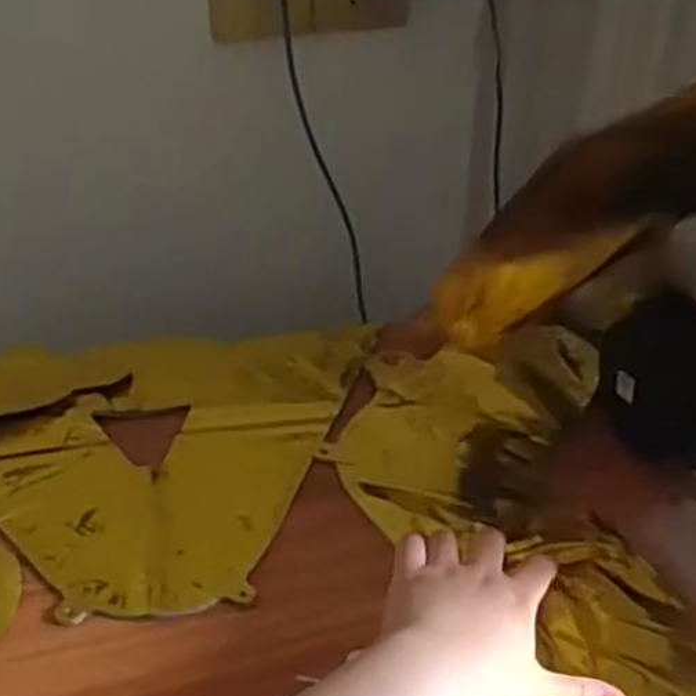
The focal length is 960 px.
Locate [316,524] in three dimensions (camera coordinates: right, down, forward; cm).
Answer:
(-2.1, 11.8, 62.9)

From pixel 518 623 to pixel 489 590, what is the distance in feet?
0.081

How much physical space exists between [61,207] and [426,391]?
2.078 feet

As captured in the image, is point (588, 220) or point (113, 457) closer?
point (588, 220)

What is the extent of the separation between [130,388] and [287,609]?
0.244 meters

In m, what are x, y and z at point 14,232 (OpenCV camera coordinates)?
(-0.377, -0.127, 1.101)

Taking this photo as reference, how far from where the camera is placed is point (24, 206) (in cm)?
112.9

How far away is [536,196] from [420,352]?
0.938ft

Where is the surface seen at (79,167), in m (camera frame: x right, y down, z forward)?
(-0.322, -0.211, 1.174)

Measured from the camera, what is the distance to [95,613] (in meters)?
0.568

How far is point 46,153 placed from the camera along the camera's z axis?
114.5cm

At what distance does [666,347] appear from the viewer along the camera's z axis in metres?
0.665

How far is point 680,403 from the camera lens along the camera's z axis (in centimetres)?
66.0

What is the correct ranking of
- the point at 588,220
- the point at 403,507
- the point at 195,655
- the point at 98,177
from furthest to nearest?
the point at 98,177 > the point at 403,507 > the point at 195,655 > the point at 588,220

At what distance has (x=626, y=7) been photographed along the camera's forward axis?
669mm

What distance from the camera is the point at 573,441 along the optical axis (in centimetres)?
68.4

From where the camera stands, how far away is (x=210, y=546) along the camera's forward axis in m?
0.608

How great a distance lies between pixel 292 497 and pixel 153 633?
13.7 centimetres

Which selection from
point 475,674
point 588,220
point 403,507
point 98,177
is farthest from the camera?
point 98,177

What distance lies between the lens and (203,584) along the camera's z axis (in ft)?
1.919

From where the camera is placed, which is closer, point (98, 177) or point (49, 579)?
point (49, 579)

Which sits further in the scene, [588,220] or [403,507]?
[403,507]
